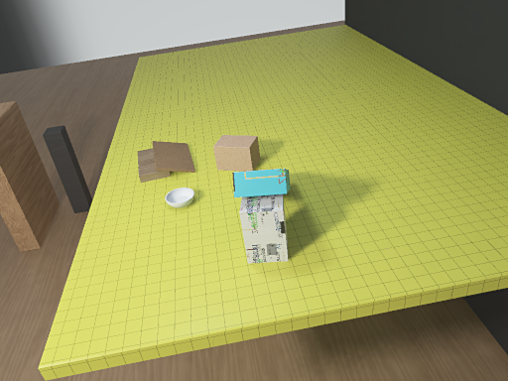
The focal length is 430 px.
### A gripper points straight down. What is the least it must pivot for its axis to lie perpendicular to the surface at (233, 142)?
1 deg.

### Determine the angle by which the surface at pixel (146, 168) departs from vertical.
90 deg.

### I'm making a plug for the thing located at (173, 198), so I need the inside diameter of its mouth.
56 millimetres.

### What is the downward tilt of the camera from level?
32 deg.

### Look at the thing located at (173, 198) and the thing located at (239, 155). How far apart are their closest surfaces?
111 millimetres.

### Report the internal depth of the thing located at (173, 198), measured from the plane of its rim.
15 millimetres.

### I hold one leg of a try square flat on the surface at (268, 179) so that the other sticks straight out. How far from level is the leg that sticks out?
30 deg.

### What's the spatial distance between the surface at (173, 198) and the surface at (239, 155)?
173 millimetres.

